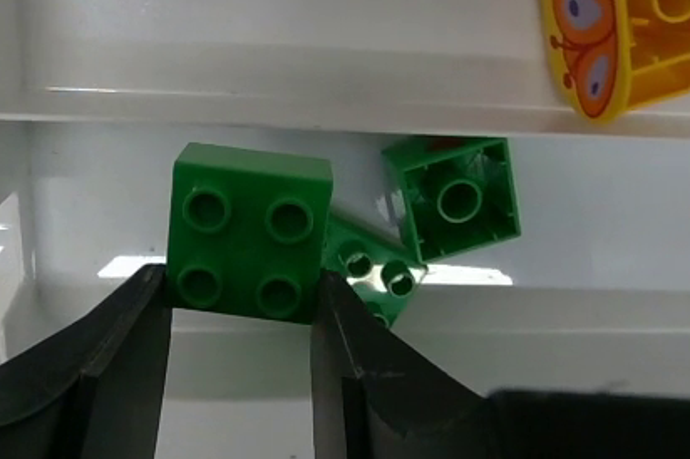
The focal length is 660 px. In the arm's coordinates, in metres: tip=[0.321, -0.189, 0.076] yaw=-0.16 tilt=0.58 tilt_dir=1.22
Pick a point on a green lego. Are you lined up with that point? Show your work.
Green lego: pixel (250, 211)
Spot straight below the gripper: (232, 283)
Error right in the picture ~ 0.003 m
Error up in the picture ~ 0.022 m
Picture right, in the arm's axes = (cos(yaw), sin(yaw)) = (cos(-0.16), sin(-0.16)) = (0.987, -0.159)
Picture up, in the arm's axes = (-sin(yaw), cos(yaw)) = (0.159, 0.987)
Move = error right * picture right + error up * picture up = 0.003 * (0.987, -0.159) + 0.022 * (0.159, 0.987) = (0.006, 0.021) m
Goal = tip + move = (0.321, -0.189) + (0.006, 0.021) = (0.327, -0.168) m
Distance to move = sqrt(0.006**2 + 0.021**2) = 0.022 m
Lined up (within 0.02 m)? 0.022 >= 0.02, so no
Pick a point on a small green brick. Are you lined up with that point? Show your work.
Small green brick: pixel (381, 270)
Spot straight below the gripper: (232, 283)
Error right in the picture ~ 0.051 m
Error up in the picture ~ -0.021 m
Picture right, in the arm's axes = (cos(yaw), sin(yaw)) = (cos(-0.16), sin(-0.16)) = (0.987, -0.159)
Picture up, in the arm's axes = (-sin(yaw), cos(yaw)) = (0.159, 0.987)
Move = error right * picture right + error up * picture up = 0.051 * (0.987, -0.159) + (-0.021) * (0.159, 0.987) = (0.047, -0.029) m
Goal = tip + move = (0.321, -0.189) + (0.047, -0.029) = (0.368, -0.218) m
Distance to move = sqrt(0.047**2 + (-0.029)**2) = 0.055 m
Lined up (within 0.02 m)? 0.055 >= 0.02, so no
